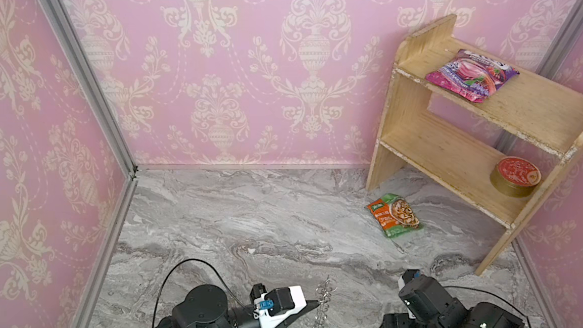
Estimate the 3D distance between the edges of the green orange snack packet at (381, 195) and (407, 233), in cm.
14.4
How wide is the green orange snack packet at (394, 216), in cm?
12.4
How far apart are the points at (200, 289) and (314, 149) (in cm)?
79.6
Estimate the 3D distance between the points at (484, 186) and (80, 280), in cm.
105.4
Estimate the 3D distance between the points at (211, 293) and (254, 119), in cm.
72.7
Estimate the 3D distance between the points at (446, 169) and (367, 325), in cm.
43.0
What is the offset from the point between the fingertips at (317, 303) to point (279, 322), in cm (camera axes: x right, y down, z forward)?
-5.9, 0.2, -9.3
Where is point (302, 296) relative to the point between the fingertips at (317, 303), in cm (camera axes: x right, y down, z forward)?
-2.8, -3.8, -10.1
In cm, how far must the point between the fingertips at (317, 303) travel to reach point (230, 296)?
17.8
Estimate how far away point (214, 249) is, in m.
1.037
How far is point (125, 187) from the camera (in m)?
1.255
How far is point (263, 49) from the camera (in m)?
0.964
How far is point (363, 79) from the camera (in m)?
1.020
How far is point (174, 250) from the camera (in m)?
1.035
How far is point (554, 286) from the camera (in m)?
0.970
